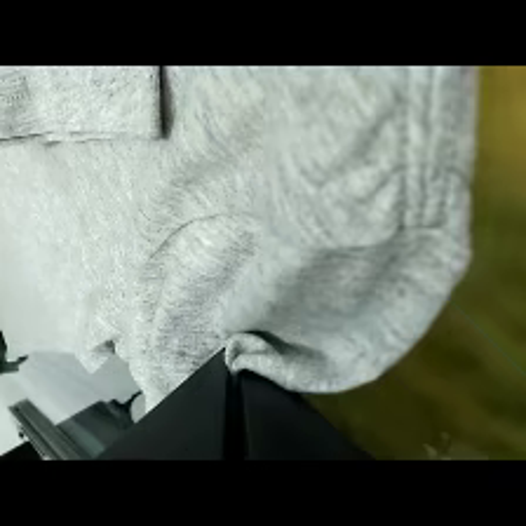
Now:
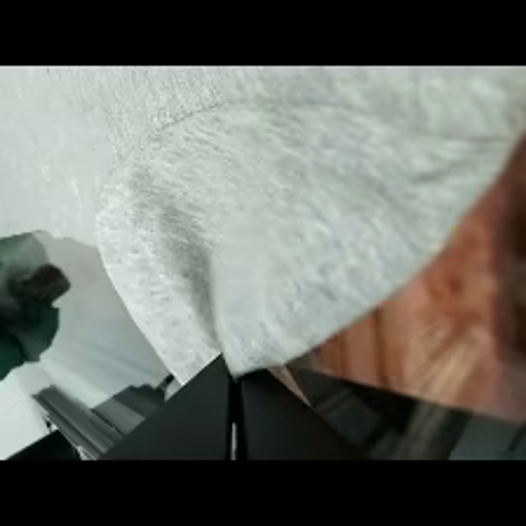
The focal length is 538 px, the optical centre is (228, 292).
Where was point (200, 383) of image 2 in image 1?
on the gripper
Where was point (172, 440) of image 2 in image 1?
on the gripper
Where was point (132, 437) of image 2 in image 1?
on the gripper
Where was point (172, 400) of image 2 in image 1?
on the gripper
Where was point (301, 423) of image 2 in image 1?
on the gripper
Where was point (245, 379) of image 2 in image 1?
on the gripper
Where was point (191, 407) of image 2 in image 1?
on the gripper
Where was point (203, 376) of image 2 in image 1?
on the gripper
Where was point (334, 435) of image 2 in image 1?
on the gripper
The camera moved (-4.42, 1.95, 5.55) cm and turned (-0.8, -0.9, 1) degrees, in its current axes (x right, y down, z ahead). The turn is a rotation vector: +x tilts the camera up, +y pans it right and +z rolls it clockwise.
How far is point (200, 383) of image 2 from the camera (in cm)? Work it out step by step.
Match in image 1: it moves with the camera, so can't triangulate
Estimated depth ≈ 13.5 cm
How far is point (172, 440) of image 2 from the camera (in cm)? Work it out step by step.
Match in image 1: it moves with the camera, so can't triangulate
Estimated depth ≈ 10.6 cm
